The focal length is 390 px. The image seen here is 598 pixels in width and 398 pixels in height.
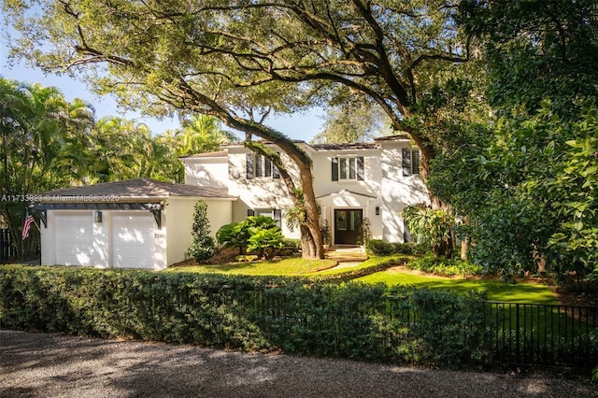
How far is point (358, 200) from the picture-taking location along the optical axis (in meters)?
22.0

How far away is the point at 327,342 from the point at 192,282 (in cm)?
283

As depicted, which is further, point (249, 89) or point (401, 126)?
point (249, 89)

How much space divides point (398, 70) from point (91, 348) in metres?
13.8

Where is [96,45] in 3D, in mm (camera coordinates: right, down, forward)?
(-6408, -4869, 12273)

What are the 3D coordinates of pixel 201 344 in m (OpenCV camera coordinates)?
(-1.88, 2.80, 7.46)

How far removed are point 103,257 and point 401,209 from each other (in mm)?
14891

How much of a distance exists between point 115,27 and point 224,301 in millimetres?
8660

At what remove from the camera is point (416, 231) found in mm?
15117

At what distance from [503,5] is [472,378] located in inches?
230

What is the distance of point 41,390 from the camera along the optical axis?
5656 millimetres

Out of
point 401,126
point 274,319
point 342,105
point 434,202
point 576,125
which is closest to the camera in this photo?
point 576,125

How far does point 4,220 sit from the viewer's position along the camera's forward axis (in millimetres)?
18891

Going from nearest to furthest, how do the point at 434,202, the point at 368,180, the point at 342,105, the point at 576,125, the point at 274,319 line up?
the point at 576,125 < the point at 274,319 < the point at 434,202 < the point at 342,105 < the point at 368,180

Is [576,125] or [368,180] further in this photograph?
[368,180]

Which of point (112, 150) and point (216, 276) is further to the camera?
point (112, 150)

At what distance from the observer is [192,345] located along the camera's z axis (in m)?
7.48

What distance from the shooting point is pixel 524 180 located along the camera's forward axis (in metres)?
4.91

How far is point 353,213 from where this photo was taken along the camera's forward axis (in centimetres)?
2280

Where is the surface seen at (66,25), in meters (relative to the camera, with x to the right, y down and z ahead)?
(-7.00, -5.23, 11.68)

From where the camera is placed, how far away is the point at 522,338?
21.4ft

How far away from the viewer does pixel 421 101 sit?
1065 centimetres

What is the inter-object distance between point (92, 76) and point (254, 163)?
404 inches
